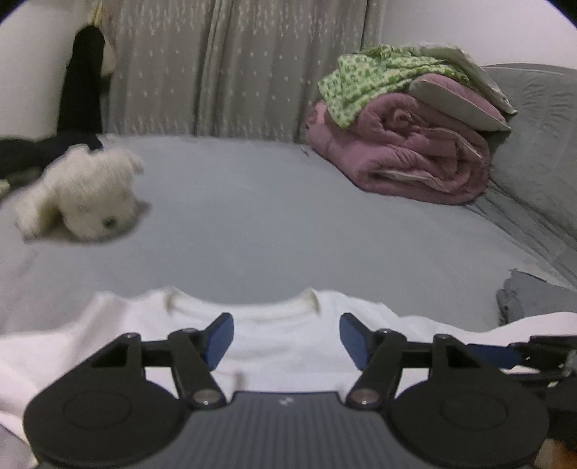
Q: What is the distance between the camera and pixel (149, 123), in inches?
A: Its depth is about 69.0 in.
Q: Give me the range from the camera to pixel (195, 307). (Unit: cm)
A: That's 23.8 cm.
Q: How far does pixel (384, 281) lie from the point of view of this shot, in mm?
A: Pixel (384, 281) sits about 321 mm away.
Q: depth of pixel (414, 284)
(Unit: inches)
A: 12.8 in.
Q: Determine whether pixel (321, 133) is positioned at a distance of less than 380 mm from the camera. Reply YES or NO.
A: NO.
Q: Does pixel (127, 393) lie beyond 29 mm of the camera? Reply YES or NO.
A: YES.
